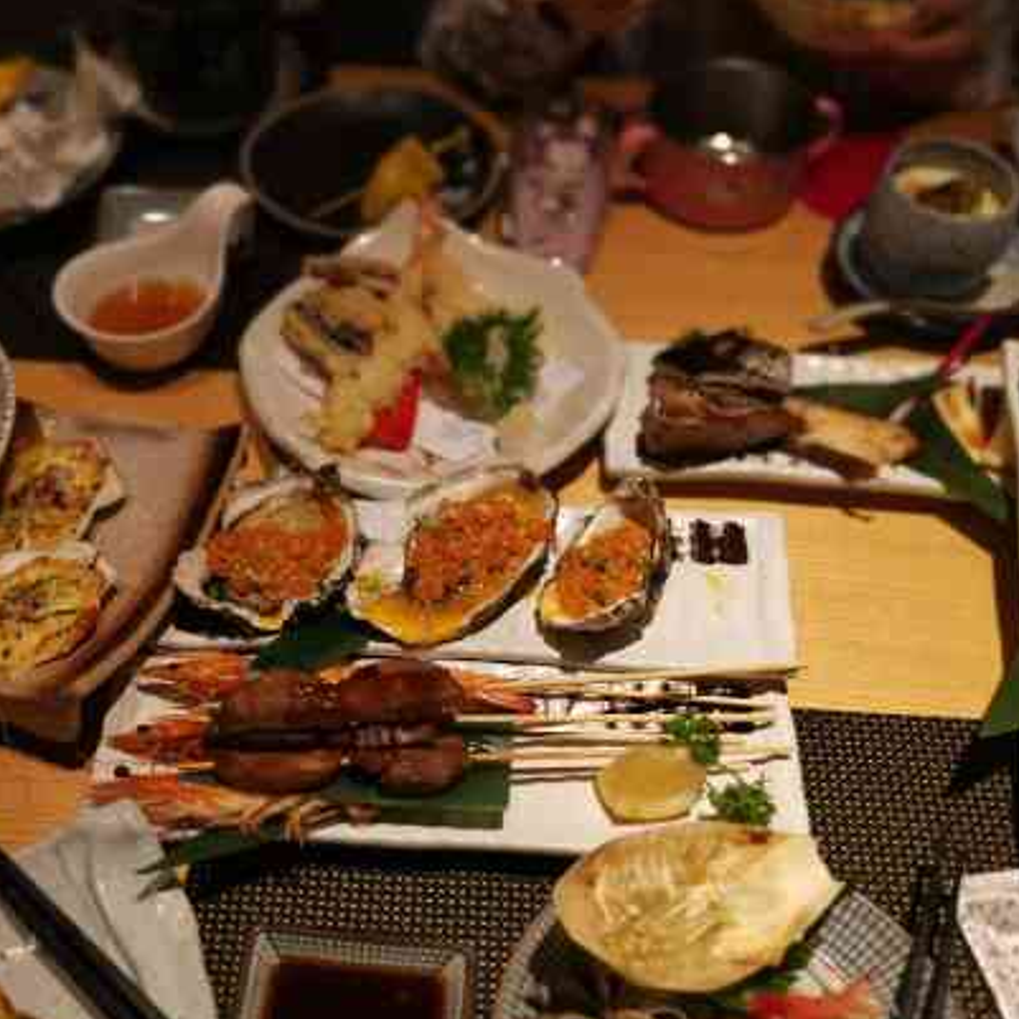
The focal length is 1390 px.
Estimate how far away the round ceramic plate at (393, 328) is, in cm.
73.5
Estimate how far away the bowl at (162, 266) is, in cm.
75.7
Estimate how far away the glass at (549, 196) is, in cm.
78.8
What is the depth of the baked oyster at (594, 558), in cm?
64.1
